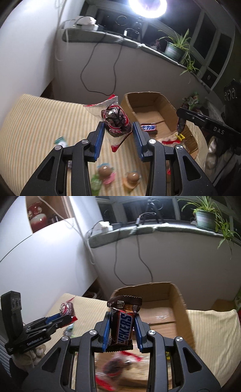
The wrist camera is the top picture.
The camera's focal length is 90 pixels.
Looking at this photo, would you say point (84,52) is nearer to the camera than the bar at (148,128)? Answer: no
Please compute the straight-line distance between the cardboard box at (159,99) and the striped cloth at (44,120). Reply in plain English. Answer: Going straight from the cardboard box at (159,99) to the striped cloth at (44,120) covers 0.383 meters.
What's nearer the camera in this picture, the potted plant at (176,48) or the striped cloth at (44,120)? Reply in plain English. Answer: Weighing the potted plant at (176,48) against the striped cloth at (44,120) for camera distance, the nearer is the striped cloth.
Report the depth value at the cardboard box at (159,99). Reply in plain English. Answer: From the viewpoint of this photo, the cardboard box at (159,99) is 0.334 meters away.
